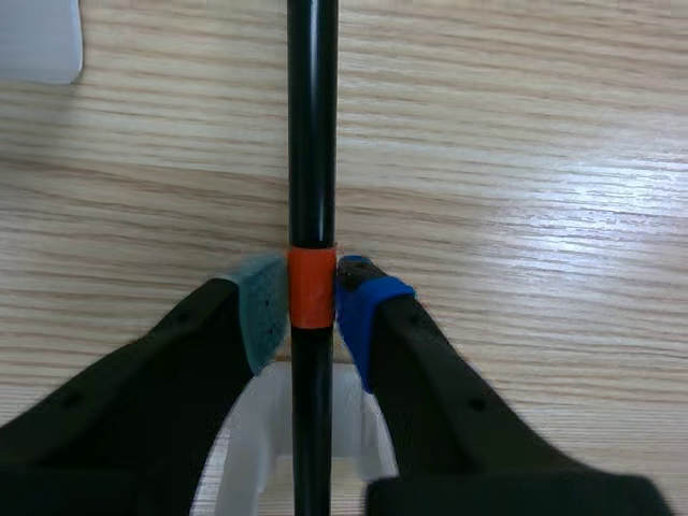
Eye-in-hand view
**Give me the range from the camera to the rod near (312, 129). Use millimetres.**
104 mm

**quick q: pixel (391, 375) under 50 mm from the cam? True or false?**
False

**please estimate depth for pixel (215, 382)
Use millimetres.**
88 mm

**Work out whether pixel (387, 353) or pixel (160, 229) is the more distant one.**
Pixel (160, 229)

**For this image, determine the depth of pixel (574, 221). Use millimetres.**
144 mm

